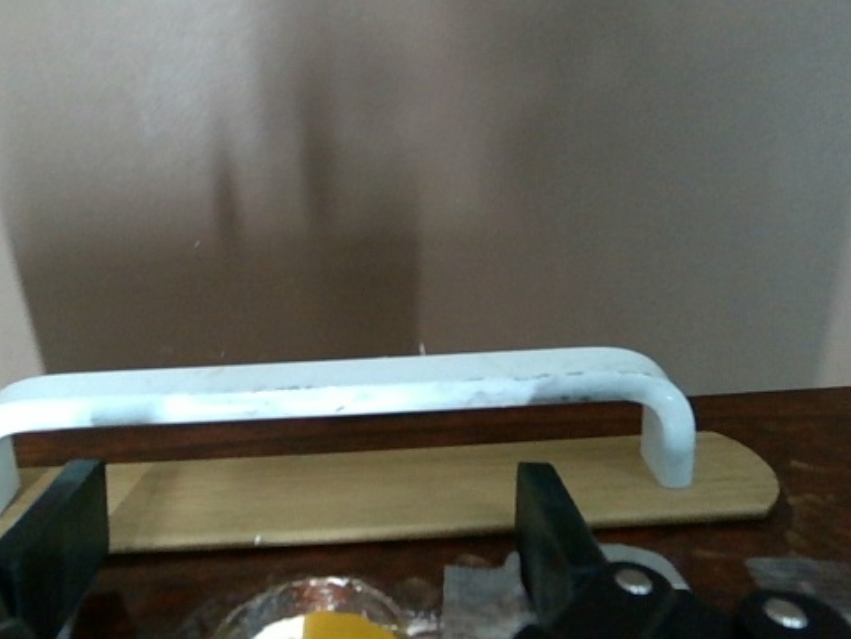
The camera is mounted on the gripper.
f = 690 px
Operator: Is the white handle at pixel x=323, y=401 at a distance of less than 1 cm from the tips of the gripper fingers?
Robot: no
